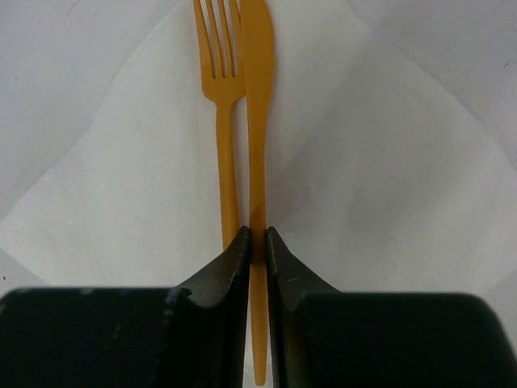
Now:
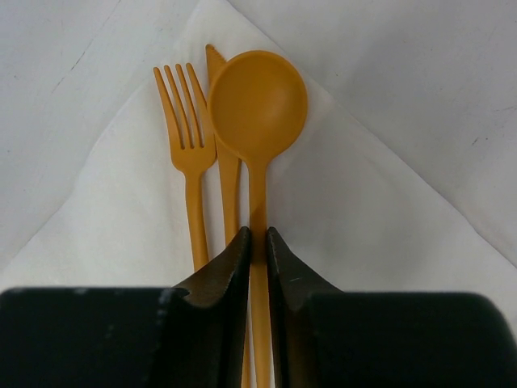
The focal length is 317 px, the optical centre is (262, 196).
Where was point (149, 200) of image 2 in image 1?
[176, 133]
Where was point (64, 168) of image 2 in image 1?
[82, 99]
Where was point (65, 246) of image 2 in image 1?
[81, 184]
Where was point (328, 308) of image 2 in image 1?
on the gripper
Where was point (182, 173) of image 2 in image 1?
[213, 103]
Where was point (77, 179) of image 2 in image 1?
[97, 110]
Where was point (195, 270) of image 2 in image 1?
[223, 206]
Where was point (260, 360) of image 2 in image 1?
hidden
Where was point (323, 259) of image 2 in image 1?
[357, 196]
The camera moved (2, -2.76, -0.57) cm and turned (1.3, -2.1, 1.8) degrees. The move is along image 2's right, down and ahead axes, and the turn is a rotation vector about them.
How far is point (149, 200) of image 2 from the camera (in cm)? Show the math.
Same point in image 1: (176, 133)
Lens distortion: small
With the camera's turn undone = (176, 133) rotated by (-1.3, 2.1, -1.8) degrees = (187, 144)
Shift in y = 144 - 200 = -56 px
Pixels from centre = 144 - 196 = -52 px
Depth = (focal length * move down - pixels from centre * move ahead) / shift = (317 * (-2.76) - (-52) * (-0.57)) / (-56) = (-874.92 - 29.64) / (-56) = -904.56 / (-56) = 16.2 cm
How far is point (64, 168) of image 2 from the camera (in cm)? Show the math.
Same point in image 1: (82, 99)
Lens distortion: small
With the camera's turn undone = (82, 99) rotated by (-1.3, 2.1, -1.8) degrees = (95, 114)
Shift in y = 114 - 168 = -54 px
Pixels from centre = 114 - 196 = -82 px
Depth = (focal length * move down - pixels from centre * move ahead) / shift = (317 * (-2.76) - (-82) * (-0.57)) / (-54) = (-874.92 - 46.74) / (-54) = -921.66 / (-54) = 17.1 cm
